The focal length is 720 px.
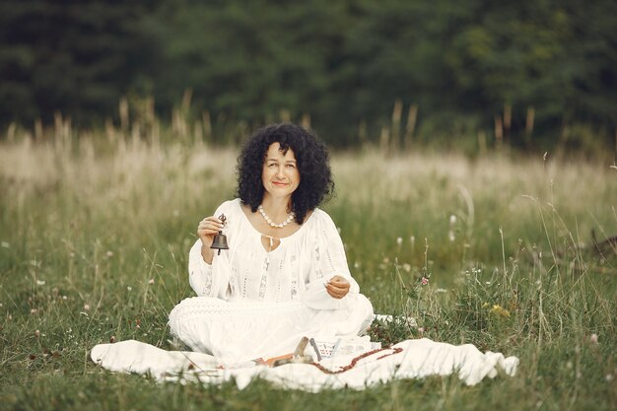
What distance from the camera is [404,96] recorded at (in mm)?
26047

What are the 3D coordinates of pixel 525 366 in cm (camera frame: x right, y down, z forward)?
(102, 75, 339)

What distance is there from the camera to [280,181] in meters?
4.35

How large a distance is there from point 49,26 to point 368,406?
24.1 meters

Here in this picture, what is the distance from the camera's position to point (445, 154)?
1070 cm

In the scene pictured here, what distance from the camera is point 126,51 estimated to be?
2569cm

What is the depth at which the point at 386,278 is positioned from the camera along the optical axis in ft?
18.5

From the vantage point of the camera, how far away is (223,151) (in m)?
9.41

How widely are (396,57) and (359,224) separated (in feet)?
67.0

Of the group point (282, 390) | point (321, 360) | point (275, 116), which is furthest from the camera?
point (275, 116)

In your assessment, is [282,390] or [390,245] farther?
[390,245]

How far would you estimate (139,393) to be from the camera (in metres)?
3.18

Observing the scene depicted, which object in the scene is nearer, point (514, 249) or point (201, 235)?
point (201, 235)

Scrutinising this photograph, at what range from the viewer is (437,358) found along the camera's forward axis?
11.7 feet

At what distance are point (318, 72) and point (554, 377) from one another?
2649 cm

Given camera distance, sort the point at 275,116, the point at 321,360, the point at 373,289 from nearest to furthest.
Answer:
the point at 321,360 < the point at 373,289 < the point at 275,116

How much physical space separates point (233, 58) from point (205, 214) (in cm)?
2274

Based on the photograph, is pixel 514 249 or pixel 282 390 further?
pixel 514 249

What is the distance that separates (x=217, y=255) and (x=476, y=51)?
18.4 meters

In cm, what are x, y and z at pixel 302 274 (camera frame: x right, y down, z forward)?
(-4, 42, 440)

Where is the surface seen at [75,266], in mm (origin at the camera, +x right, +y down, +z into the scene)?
(-1771, 464, 5500)

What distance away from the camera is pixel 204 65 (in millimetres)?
29203

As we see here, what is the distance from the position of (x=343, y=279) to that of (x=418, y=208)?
12.1 ft
